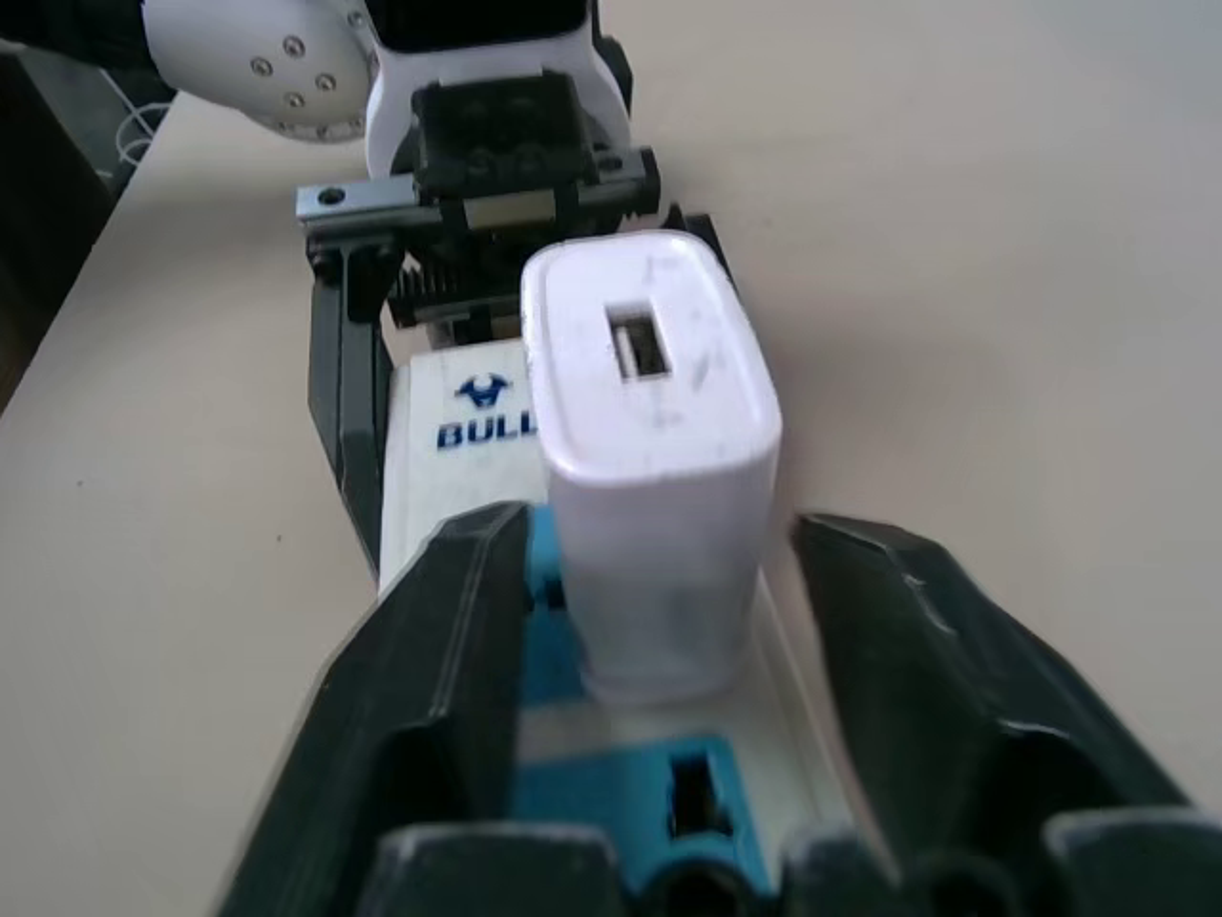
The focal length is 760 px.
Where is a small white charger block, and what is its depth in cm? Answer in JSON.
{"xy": [652, 386], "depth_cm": 7.9}
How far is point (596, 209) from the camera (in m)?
0.163
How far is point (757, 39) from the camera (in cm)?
31.7
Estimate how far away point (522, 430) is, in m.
0.133
